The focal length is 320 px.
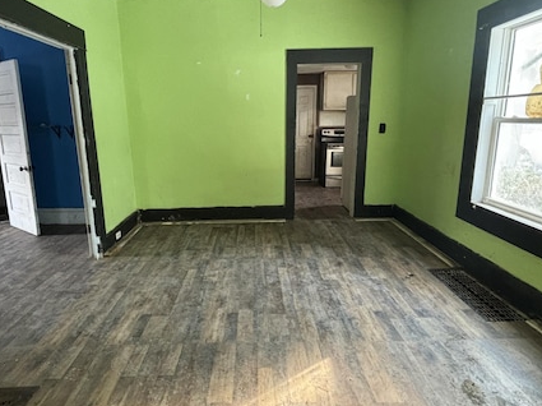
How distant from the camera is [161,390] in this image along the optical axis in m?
1.66

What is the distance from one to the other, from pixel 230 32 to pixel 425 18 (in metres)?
2.14

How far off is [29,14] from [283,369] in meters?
2.84

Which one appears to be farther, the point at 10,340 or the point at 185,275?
the point at 185,275

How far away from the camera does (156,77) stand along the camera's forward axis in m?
3.77

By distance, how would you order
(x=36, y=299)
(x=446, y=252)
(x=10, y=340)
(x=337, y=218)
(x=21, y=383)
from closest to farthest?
(x=21, y=383) < (x=10, y=340) < (x=36, y=299) < (x=446, y=252) < (x=337, y=218)

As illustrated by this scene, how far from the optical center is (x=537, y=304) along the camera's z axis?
2267mm

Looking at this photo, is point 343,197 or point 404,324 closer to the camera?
point 404,324

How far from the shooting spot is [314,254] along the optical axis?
3.30 m

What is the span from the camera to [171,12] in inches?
142

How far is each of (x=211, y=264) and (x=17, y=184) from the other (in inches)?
109

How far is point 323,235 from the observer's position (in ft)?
12.5

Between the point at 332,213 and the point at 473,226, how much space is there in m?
1.99

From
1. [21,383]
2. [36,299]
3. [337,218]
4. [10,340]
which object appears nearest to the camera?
[21,383]

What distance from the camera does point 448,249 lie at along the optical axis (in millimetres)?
3203

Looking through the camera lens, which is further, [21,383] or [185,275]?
[185,275]

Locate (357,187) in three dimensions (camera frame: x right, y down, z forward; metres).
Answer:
(1.11, -0.22, 4.31)

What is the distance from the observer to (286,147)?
4.13 meters

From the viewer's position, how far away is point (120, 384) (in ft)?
5.52

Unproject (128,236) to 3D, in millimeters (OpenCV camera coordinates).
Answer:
(-1697, 390, 3728)

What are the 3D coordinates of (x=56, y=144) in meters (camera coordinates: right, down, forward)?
(-2.78, -0.75, 3.95)

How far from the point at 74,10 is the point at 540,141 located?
3.86m

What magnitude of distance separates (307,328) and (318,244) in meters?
1.46
